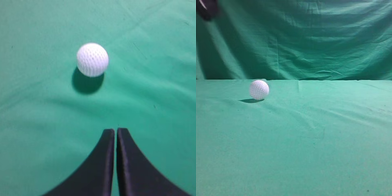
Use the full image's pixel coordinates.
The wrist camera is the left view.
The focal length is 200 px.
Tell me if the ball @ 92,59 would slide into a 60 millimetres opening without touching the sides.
yes
